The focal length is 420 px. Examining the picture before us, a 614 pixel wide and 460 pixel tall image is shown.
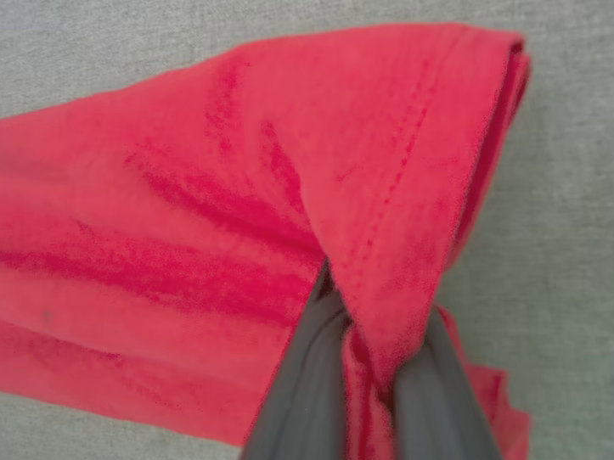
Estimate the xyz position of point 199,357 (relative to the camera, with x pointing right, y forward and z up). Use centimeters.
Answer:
(-3.9, 15.8, -4.6)

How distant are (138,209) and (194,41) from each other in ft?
0.232

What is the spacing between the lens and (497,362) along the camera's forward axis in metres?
0.124

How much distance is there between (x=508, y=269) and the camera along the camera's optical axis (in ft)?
0.397

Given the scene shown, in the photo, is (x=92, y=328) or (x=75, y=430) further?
(x=75, y=430)

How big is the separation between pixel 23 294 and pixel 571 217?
0.725 feet

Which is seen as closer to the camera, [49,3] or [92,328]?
[92,328]

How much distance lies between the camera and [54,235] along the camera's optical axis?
20.1cm

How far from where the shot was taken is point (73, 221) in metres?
0.193

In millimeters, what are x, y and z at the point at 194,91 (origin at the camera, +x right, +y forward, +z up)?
(-39, 150, 50)

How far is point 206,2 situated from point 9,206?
0.134m

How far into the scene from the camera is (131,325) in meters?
0.172

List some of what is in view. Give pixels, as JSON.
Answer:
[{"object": "hem", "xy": [493, 125]}]

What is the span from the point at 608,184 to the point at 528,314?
0.045 meters

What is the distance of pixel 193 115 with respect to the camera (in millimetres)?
152

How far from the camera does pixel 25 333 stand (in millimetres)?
216

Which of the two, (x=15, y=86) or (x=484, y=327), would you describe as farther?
(x=15, y=86)

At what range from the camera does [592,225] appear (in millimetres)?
111
